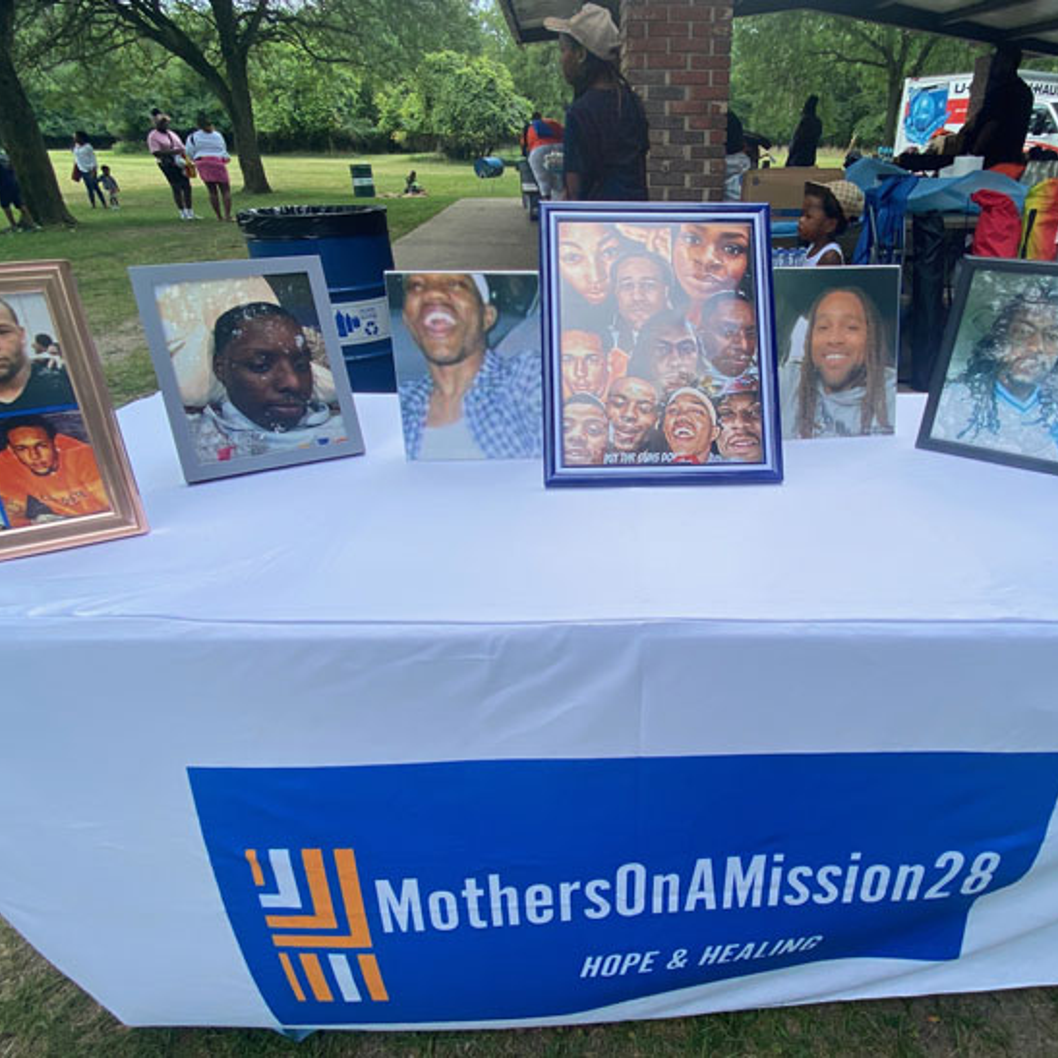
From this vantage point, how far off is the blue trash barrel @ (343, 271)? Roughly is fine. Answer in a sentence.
Relative to the camera, the blue trash barrel @ (343, 271) sits at a depth of 3.2 m.
